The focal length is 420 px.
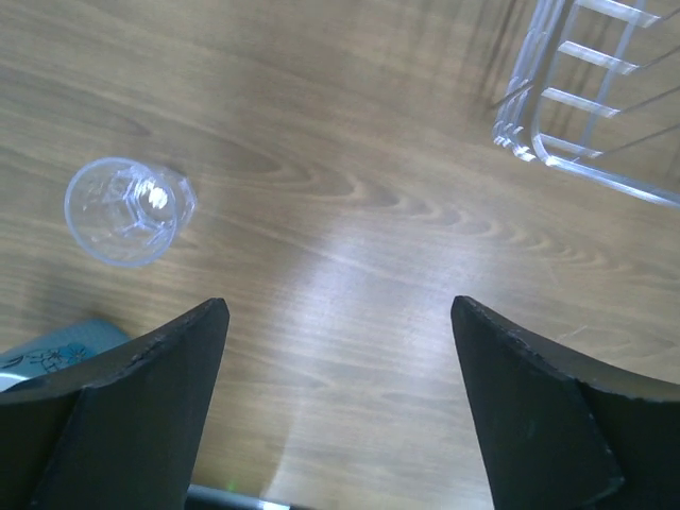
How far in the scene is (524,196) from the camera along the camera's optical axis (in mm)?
323

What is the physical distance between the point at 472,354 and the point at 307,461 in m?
0.299

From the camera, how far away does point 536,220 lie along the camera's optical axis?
1.079ft

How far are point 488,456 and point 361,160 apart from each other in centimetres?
23.4

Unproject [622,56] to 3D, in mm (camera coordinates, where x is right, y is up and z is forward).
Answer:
(203, 147, 300)

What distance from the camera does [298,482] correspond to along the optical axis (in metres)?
0.379

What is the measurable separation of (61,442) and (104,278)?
0.294m

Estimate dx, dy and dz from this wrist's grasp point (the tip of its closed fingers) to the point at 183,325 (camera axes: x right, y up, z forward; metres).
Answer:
(-0.043, -0.001, -0.035)

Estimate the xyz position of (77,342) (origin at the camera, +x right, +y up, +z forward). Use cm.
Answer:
(-17.9, -5.7, 27.5)

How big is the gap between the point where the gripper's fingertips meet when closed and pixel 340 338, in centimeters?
20.1

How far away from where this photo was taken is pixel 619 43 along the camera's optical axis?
0.297 m

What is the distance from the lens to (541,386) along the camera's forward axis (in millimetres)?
84

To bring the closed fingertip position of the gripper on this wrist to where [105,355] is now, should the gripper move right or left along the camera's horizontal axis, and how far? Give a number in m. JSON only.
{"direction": "left", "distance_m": 0.053}

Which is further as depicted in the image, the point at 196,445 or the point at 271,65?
the point at 271,65

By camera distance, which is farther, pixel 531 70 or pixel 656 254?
pixel 656 254

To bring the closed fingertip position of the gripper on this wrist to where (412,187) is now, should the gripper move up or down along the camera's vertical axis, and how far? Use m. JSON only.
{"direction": "up", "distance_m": 0.071}

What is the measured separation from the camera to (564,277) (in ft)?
1.126

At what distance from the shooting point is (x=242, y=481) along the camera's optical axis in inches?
14.77

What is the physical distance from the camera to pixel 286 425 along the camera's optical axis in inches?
14.27

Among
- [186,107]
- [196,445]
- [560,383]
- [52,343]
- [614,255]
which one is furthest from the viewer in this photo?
[614,255]

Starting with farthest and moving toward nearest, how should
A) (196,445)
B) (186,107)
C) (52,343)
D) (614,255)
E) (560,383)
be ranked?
(614,255), (186,107), (52,343), (196,445), (560,383)

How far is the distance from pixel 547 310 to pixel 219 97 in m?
0.310

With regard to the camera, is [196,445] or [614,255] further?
[614,255]

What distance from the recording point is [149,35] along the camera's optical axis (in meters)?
0.280

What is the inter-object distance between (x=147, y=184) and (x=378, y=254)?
0.591ft

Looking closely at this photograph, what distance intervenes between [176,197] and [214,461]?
23.6 centimetres

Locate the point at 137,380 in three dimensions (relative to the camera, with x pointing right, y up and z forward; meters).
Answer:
(-0.043, -0.026, 0.086)
